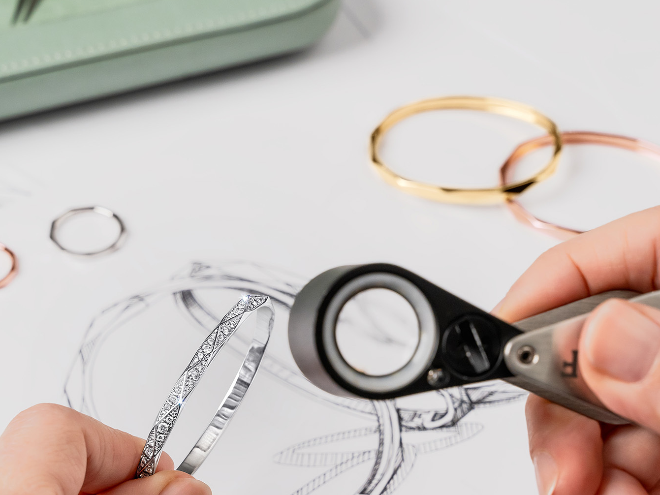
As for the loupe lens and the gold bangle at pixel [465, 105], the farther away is the gold bangle.
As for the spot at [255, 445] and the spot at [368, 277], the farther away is the spot at [255, 445].
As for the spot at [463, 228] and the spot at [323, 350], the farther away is the spot at [463, 228].
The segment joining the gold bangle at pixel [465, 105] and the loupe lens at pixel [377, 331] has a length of 10 cm.
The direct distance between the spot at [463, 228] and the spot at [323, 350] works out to 13 cm.
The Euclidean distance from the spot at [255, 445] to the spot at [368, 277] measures 9 cm.
